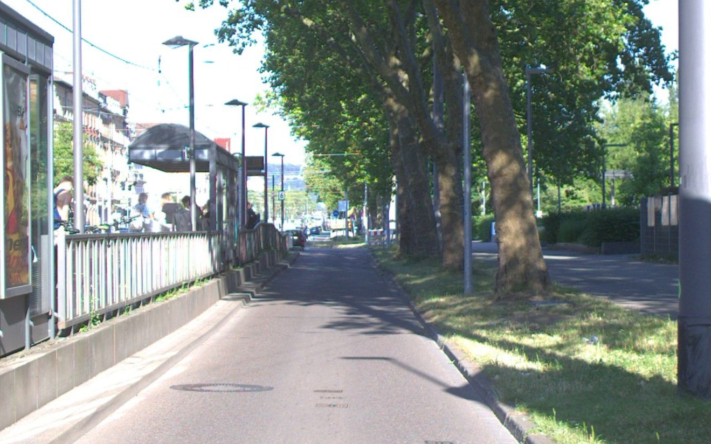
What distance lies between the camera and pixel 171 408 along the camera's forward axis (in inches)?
633

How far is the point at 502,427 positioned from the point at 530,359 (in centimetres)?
594

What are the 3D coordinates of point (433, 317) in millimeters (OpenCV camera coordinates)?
(1382, 1684, 32732)

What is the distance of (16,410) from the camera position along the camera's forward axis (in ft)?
42.5

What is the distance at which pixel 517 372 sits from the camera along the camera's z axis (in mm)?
19181

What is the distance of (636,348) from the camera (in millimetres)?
21582

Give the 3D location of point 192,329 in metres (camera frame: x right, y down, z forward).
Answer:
(-2.31, 1.52, 26.14)

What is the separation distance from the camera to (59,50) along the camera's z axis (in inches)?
647

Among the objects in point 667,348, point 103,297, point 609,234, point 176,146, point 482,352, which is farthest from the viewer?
point 609,234

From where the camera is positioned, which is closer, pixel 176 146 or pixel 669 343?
pixel 669 343

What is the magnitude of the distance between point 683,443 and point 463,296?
22.5 meters

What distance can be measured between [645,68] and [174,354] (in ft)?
133

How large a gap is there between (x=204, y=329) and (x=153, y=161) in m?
14.0

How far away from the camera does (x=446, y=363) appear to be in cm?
2208

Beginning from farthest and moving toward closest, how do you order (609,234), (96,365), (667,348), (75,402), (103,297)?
(609,234), (667,348), (103,297), (96,365), (75,402)

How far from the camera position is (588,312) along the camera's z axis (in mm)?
28733

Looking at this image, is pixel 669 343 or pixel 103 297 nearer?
pixel 103 297

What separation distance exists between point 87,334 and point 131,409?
1742 millimetres

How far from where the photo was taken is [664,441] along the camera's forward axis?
12957mm

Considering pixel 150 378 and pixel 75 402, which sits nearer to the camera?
pixel 75 402

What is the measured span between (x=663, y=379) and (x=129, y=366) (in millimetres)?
5562

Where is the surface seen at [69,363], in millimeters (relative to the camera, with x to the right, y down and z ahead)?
(-2371, 1172, 15276)

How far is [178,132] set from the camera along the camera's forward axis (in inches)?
1634
